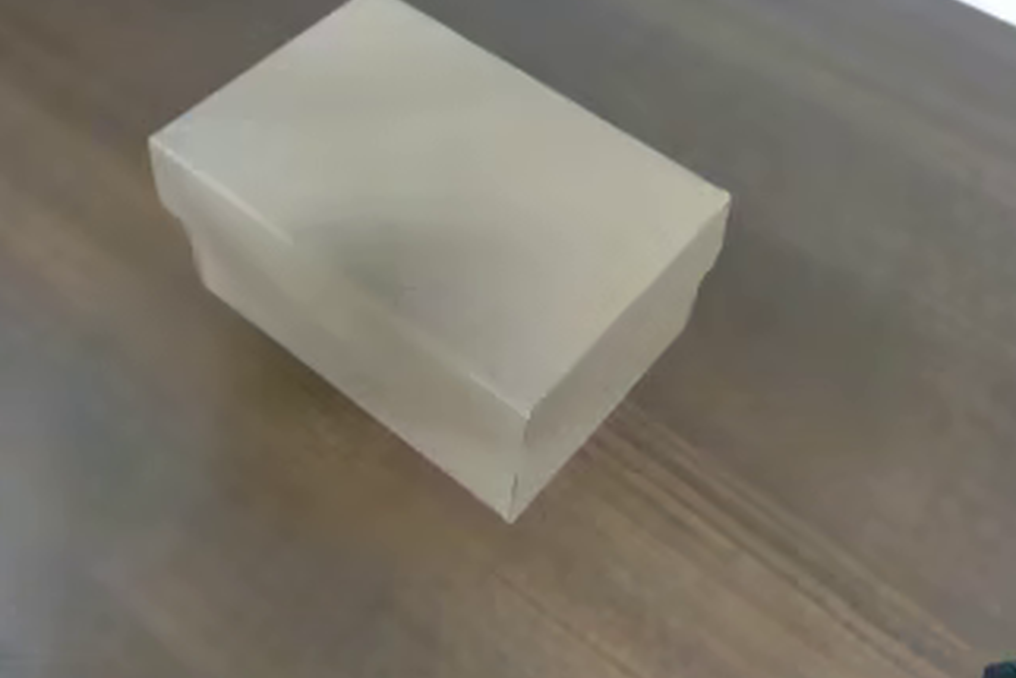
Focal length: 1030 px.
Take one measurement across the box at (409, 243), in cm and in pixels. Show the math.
Physical span ~ 15.7 cm
Edges: (314, 367), (534, 82)
Span in pixels = sqrt((534 - 314)**2 + (367 - 82)**2) = 360 px
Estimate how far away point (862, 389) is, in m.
0.484
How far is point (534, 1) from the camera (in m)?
0.629
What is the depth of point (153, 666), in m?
0.399
